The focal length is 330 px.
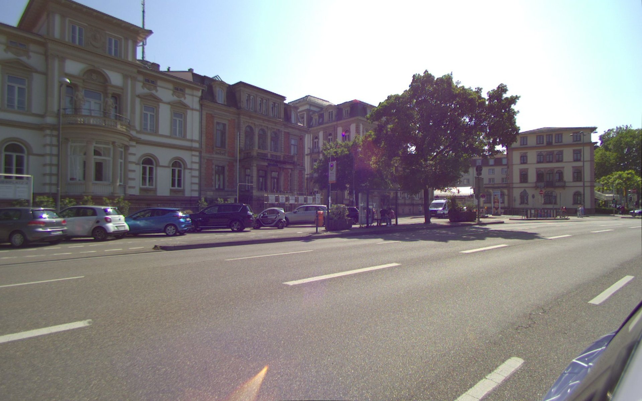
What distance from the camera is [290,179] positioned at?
40.1 metres

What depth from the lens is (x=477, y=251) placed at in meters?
9.68

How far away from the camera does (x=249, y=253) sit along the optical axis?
10.0m

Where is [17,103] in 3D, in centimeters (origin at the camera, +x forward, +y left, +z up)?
(2152, 1941, 579)

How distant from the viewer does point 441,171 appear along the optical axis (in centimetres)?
2343

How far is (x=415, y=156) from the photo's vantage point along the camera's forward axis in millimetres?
23727

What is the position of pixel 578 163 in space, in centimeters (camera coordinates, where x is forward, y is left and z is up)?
(6312, -4975, 599)

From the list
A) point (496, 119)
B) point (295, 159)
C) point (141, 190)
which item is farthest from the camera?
point (295, 159)

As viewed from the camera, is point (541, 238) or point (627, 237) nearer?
point (541, 238)

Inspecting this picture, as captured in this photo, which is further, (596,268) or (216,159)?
(216,159)

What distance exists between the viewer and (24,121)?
21.6 m

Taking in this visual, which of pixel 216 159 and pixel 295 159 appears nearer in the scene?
pixel 216 159

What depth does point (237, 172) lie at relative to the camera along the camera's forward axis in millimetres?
28102

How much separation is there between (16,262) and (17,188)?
38.9ft

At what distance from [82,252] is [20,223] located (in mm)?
3780

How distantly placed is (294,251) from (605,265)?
25.8 ft

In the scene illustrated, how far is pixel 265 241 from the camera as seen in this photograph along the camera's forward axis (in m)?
13.5

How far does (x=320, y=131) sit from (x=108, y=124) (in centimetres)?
4115

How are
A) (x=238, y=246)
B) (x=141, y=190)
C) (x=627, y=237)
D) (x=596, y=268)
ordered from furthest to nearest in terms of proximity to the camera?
(x=141, y=190)
(x=627, y=237)
(x=238, y=246)
(x=596, y=268)

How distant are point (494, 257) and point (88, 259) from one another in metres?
11.0

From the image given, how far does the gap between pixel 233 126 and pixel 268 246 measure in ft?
80.6

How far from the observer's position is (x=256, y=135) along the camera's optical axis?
35823 mm

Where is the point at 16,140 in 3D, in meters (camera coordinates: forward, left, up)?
(21.46, 19.39, 3.48)
